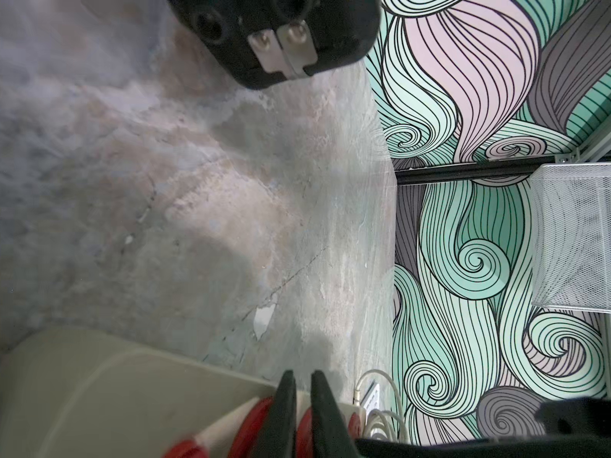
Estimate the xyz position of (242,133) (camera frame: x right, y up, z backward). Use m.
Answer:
(-0.031, 0.043, -0.125)

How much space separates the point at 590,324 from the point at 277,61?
78.8 cm

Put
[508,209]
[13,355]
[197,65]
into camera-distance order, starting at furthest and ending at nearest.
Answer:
[508,209] → [197,65] → [13,355]

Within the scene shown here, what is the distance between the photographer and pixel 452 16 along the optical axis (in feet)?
1.140

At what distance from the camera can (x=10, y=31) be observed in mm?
56

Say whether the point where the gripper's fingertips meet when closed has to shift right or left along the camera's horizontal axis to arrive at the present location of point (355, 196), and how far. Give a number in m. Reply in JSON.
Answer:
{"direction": "right", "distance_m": 0.061}

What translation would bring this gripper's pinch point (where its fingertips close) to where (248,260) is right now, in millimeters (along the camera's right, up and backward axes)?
(-28, 37, -35)

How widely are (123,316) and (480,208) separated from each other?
0.775 m

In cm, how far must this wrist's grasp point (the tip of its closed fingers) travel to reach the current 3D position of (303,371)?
10.3

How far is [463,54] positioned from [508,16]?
6.0 cm

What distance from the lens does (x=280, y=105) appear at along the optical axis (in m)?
0.158

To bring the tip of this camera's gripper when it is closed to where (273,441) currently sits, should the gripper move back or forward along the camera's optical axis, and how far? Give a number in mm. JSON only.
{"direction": "back", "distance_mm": 31}

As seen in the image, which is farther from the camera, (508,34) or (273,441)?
(508,34)

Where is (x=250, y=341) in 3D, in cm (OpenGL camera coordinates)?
(-2.9, -5.5, -13.2)

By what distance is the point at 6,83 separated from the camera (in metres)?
0.055

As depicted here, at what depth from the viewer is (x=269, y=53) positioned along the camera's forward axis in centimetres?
9.5

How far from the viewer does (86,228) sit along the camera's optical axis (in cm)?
6.9

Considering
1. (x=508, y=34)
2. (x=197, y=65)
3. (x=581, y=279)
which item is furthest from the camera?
(x=581, y=279)

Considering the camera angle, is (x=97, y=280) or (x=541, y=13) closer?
(x=97, y=280)

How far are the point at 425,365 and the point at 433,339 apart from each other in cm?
6.4

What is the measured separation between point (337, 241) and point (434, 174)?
57.2 cm

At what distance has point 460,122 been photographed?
538 mm

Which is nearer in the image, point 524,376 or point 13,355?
point 13,355

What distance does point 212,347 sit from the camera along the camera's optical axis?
109mm

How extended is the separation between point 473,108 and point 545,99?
0.110 metres

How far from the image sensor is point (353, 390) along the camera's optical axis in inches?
11.95

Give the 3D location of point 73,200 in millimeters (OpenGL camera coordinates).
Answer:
(-60, 7, -66)
